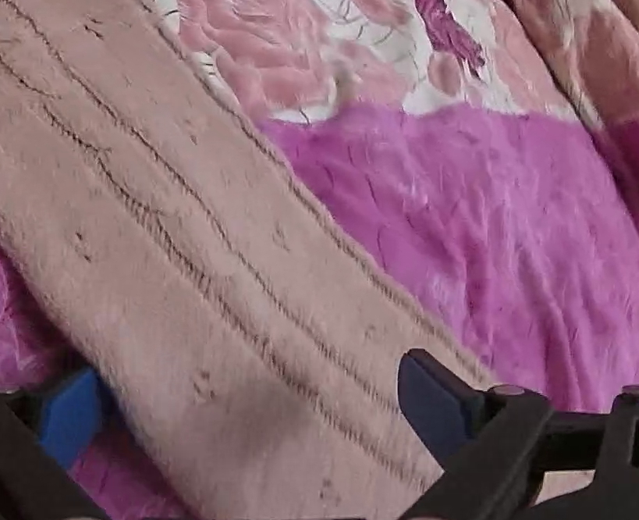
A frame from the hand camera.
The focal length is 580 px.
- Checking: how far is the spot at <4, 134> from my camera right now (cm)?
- Close to 14.2 centimetres.
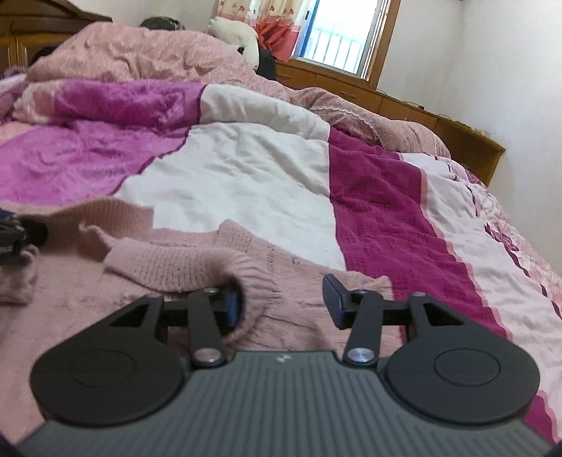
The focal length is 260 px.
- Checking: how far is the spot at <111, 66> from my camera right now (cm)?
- Close to 51.5 centimetres.
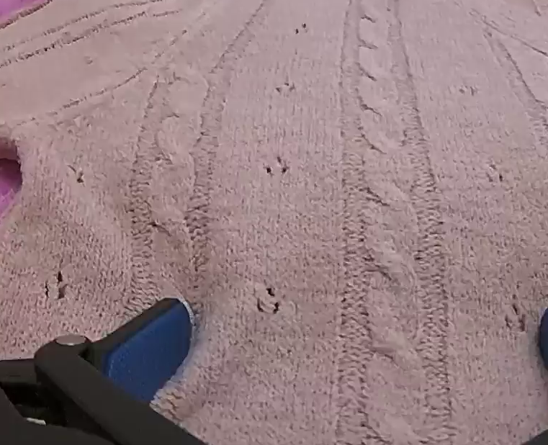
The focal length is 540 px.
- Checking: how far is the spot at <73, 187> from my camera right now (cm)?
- Close to 17.7 centimetres.
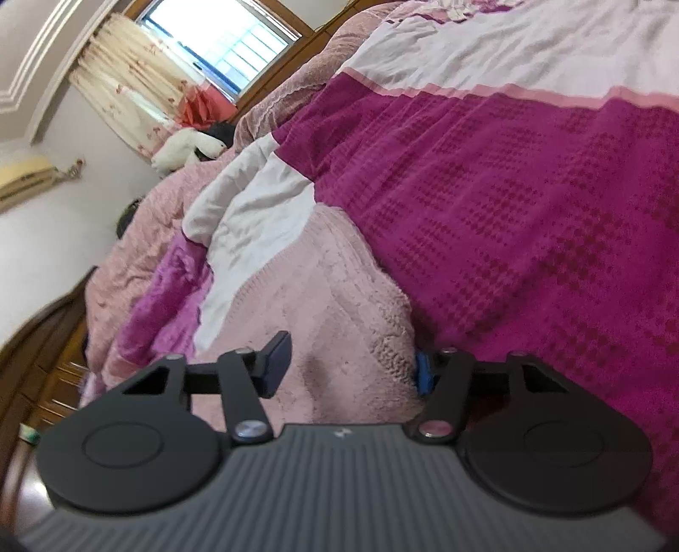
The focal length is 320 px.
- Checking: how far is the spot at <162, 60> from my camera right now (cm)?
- Close to 179.7 centimetres.
